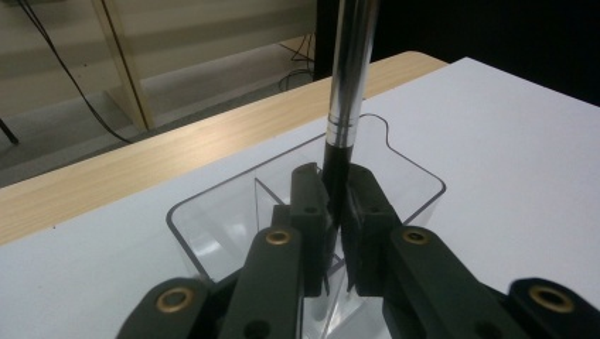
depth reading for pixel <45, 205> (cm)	27.1
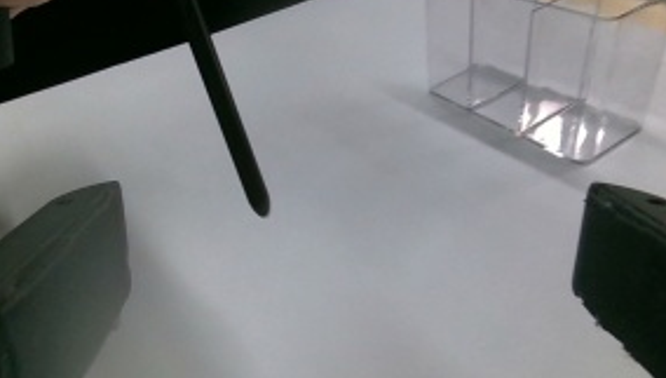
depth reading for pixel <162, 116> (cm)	40.0
